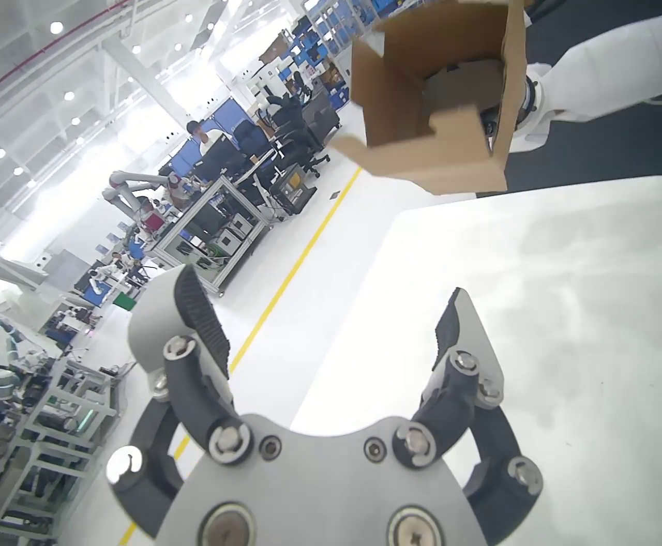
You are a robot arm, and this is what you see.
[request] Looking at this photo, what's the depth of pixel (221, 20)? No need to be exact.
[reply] Roughly 619 centimetres from the viewpoint.
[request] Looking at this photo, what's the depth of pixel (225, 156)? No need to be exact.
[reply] Roughly 291 centimetres from the viewpoint.
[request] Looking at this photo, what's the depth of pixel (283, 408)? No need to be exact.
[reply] Roughly 147 centimetres from the viewpoint.
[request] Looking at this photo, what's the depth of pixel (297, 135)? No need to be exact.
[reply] Roughly 356 centimetres from the viewpoint.
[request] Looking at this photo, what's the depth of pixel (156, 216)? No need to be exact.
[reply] Roughly 281 centimetres from the viewpoint.
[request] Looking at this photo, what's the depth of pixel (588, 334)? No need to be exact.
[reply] Roughly 34 centimetres from the viewpoint.
